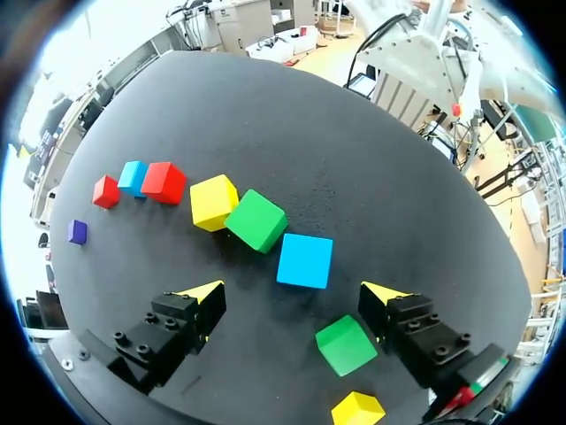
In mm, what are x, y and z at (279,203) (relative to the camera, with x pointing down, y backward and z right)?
(-11, -150, -9)

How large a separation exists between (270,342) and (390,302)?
0.099 metres

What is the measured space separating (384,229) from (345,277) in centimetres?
5.1

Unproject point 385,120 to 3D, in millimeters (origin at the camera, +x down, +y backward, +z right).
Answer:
(-109, -172, 106)

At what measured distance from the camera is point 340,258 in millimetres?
136

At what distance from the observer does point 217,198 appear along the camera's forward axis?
0.120 m

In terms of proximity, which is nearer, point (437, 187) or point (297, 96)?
point (437, 187)

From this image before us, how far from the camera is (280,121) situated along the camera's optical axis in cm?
17.4

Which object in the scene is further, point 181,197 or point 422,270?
point 181,197

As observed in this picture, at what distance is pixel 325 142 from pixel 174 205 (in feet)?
0.515

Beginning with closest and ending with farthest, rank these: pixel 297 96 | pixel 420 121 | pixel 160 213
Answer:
1. pixel 160 213
2. pixel 297 96
3. pixel 420 121

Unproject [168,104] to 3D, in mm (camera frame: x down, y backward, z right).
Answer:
(-173, -203, -191)

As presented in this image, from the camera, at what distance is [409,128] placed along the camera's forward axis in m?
0.169

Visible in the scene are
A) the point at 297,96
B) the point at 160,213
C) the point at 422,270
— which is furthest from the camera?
the point at 297,96

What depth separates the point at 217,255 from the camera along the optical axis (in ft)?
0.461

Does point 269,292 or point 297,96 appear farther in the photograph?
point 297,96

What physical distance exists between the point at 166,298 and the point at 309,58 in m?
2.090

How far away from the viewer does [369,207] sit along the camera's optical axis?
5.75 inches

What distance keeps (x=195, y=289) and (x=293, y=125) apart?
0.166 meters

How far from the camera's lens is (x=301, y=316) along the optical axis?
0.126 metres

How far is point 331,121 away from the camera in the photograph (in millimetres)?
172

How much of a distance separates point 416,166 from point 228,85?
0.256 metres

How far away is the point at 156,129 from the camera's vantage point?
0.619 feet
